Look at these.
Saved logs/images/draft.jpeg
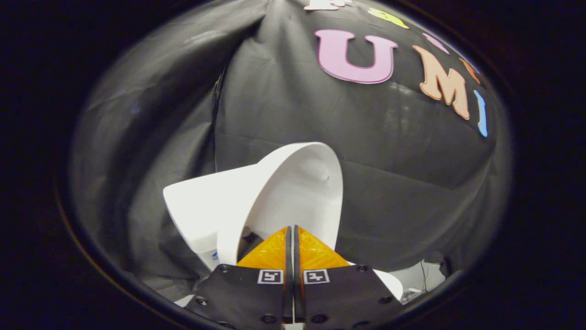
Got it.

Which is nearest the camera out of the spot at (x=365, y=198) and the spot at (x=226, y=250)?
The spot at (x=226, y=250)

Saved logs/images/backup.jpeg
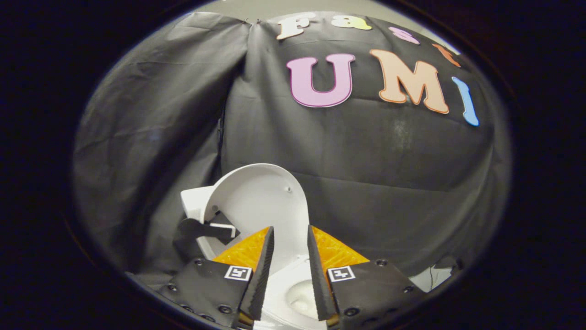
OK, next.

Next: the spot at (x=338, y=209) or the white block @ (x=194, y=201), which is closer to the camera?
The white block @ (x=194, y=201)

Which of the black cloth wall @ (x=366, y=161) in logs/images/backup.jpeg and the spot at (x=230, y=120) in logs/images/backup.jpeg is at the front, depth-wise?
The black cloth wall @ (x=366, y=161) in logs/images/backup.jpeg

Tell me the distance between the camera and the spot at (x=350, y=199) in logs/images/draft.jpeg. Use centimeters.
50.5 cm

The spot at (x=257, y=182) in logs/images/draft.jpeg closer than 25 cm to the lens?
Yes

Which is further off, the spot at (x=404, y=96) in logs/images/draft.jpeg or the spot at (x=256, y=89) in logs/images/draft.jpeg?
The spot at (x=256, y=89) in logs/images/draft.jpeg

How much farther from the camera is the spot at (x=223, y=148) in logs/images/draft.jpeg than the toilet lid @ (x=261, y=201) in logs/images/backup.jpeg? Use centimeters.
22.0 cm

